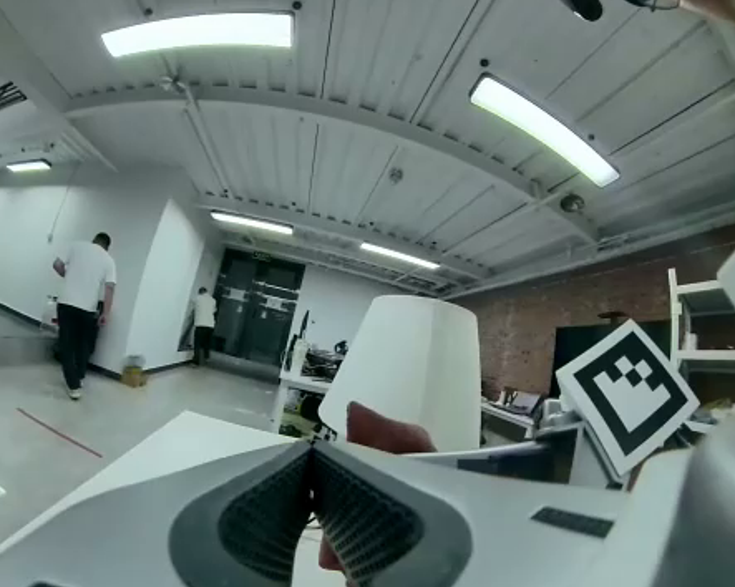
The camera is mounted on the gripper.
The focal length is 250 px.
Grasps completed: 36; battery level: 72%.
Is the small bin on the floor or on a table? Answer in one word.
Floor

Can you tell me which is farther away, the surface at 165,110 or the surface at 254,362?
surface at 254,362

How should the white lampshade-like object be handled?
Grip it gently so its sides don't get dented or crushed.

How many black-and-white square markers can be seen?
There is one black-and-white square marker.

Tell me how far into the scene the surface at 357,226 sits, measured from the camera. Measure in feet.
12.3

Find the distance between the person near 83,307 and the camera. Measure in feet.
4.1

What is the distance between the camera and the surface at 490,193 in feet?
8.5

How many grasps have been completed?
36 grasps have been completed.

